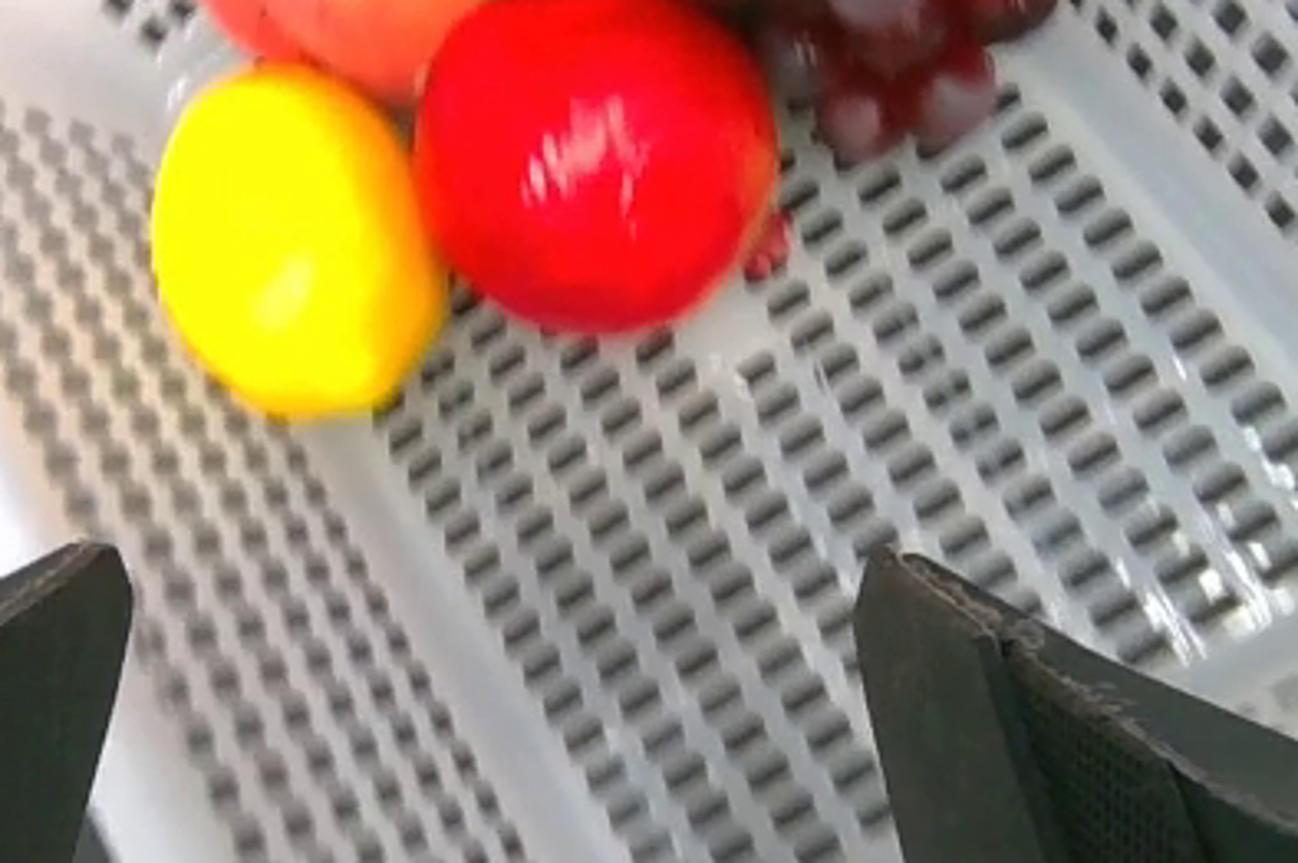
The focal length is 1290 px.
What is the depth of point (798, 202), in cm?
30.2
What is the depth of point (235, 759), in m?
0.23
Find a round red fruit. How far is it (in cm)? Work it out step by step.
Pixel: (594, 123)
Edges: (416, 149), (775, 149)
Size in pixels = 775 − 416 = 359 px
Real size ≈ 7.0 cm
Distance = focal length × real size ÷ size in pixels = 1290 × 7.0 ÷ 359 = 25.2 cm
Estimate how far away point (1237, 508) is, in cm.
25.9
